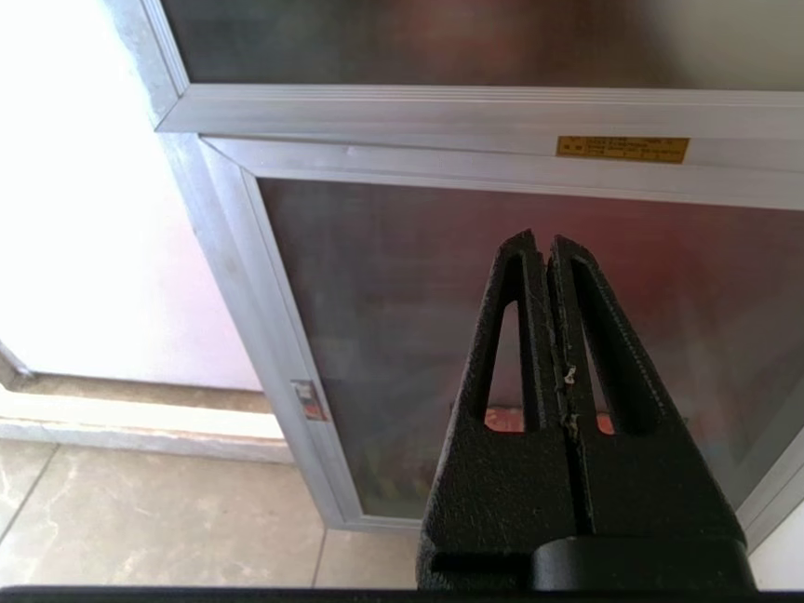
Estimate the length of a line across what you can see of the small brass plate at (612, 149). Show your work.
Physical size ≈ 8.8 cm
Edges: (556, 148), (686, 151)
Apparent size = √((686 - 556)² + (151 - 148)²) = 130 px
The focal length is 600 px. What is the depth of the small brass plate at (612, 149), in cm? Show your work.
Distance = focal length · physical size / apparent size = 600 · 8.8 / 130 = 40.6 cm
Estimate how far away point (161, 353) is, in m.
1.081
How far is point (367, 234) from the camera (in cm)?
49.5
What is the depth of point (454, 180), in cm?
44.2
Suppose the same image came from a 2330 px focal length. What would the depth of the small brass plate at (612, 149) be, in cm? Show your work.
Distance = focal length · physical size / apparent size = 2330 · 8.8 / 130 = 157.7 cm
